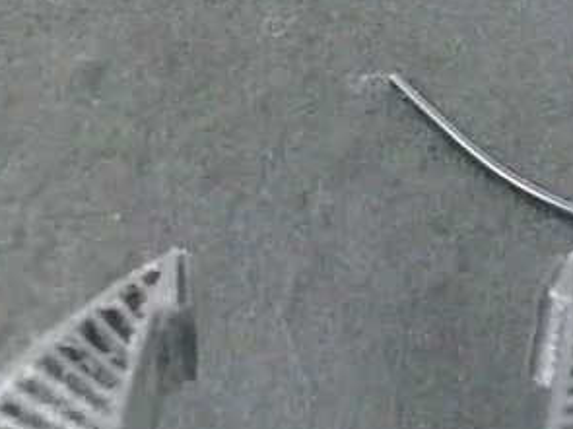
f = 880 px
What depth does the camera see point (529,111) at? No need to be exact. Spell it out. twenty-one centimetres
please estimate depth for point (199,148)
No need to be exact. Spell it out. twenty-two centimetres
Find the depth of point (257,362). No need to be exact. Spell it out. nineteen centimetres
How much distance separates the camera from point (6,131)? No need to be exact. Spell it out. twenty-two centimetres
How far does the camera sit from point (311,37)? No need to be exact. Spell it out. twenty-three centimetres
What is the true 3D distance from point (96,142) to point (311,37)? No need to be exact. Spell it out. six centimetres
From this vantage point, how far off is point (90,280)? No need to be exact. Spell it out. twenty centimetres
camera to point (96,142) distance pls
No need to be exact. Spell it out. twenty-two centimetres
